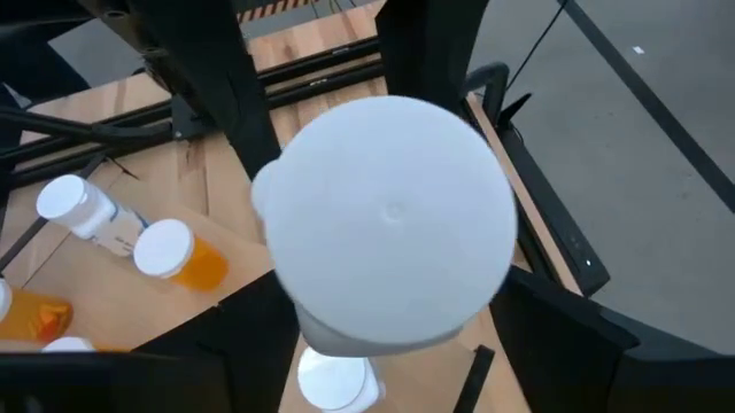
Query: Give me the range from the camera to the surface at (611, 212). Give it in cm.
Result: 130.2 cm.
Query: Report the point-to-point distance between the surface at (432, 88) and the surface at (611, 212). Give it in cm.
Result: 147.4 cm.
Query: Could you estimate how far the surface at (432, 88) is from the camera? Give it in cm.
Result: 10.0 cm.
